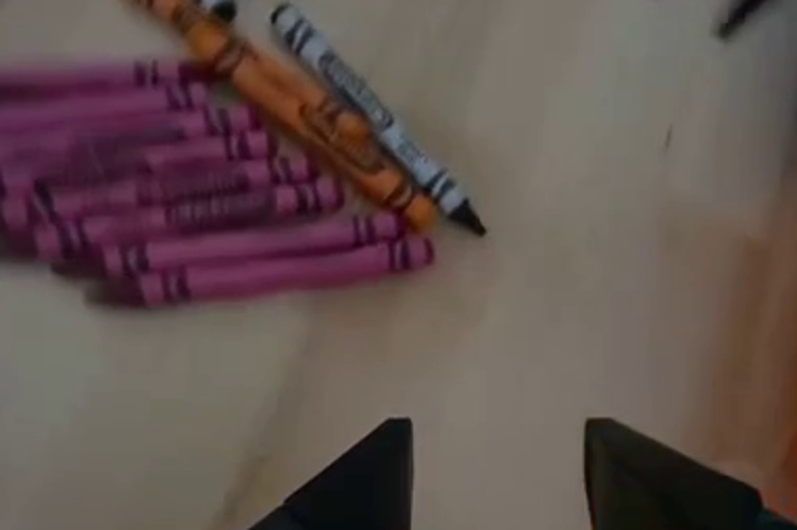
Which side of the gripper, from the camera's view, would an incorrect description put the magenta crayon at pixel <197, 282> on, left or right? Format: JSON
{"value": "right"}
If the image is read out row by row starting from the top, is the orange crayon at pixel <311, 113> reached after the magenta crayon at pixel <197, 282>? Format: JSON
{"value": "no"}
